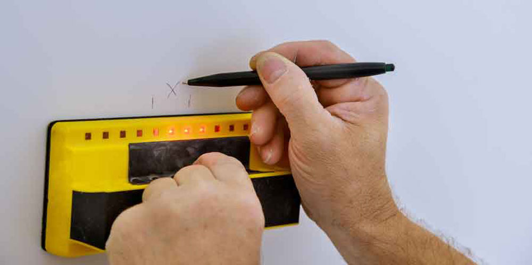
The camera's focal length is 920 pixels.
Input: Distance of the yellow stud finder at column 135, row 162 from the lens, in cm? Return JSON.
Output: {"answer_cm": 59.8}
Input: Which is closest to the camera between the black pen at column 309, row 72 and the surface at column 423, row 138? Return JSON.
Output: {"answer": "black pen at column 309, row 72"}
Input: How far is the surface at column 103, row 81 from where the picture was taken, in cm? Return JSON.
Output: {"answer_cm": 58.5}
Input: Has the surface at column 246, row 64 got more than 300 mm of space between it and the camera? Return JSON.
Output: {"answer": true}
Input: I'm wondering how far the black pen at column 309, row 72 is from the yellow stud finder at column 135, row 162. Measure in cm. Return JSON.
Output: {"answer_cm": 13.3}
